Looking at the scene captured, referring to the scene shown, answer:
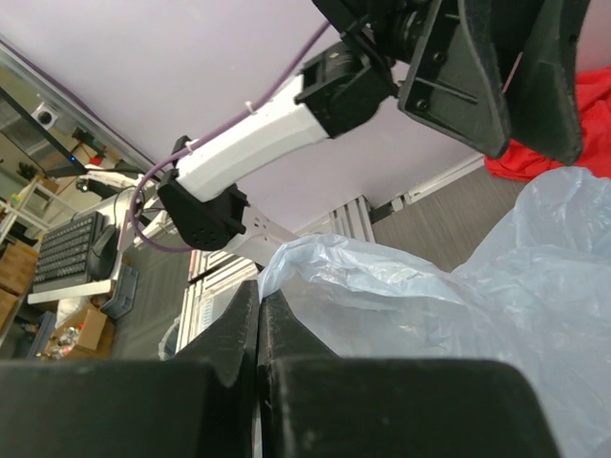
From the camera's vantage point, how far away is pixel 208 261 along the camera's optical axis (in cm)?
120.3

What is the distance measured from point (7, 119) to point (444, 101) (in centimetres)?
70.8

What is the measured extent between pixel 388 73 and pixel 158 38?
18.50 inches

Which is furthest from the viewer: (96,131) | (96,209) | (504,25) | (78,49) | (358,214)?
(358,214)

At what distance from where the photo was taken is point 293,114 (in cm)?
39.7

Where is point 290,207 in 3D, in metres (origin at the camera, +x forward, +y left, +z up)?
(0.965, 0.036, 0.050)

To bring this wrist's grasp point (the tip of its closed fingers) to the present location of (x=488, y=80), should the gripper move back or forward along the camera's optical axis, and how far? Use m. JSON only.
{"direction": "forward", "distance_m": 0.090}

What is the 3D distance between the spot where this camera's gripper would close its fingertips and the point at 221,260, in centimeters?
104.3

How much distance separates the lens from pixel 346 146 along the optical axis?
85.9 centimetres

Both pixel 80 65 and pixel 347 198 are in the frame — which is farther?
pixel 347 198

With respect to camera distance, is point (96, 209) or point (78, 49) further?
point (96, 209)

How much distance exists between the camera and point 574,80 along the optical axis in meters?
0.260

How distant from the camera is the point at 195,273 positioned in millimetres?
1211

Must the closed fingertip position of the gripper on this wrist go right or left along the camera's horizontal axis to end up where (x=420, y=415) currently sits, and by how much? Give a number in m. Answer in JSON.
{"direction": "right", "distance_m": 0.026}

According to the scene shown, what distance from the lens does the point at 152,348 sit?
258.8 cm

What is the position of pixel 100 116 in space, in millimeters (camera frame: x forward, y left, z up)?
(751, 389, 213)

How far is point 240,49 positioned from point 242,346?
70.3cm

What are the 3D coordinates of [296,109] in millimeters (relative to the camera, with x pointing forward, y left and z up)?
(391, 9, 113)

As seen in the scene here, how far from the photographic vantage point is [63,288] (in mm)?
776

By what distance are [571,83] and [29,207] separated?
4949mm

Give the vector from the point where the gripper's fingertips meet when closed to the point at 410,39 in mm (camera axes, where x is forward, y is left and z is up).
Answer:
(170, -95, 162)

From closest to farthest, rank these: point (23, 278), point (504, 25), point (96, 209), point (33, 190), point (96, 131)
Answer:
point (504, 25) < point (96, 131) < point (96, 209) < point (23, 278) < point (33, 190)

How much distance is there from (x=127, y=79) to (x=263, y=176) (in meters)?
0.328

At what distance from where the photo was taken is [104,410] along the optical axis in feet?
0.098

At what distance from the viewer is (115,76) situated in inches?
27.57

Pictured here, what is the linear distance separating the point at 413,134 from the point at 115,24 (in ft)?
1.890

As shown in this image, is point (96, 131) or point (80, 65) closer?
point (80, 65)
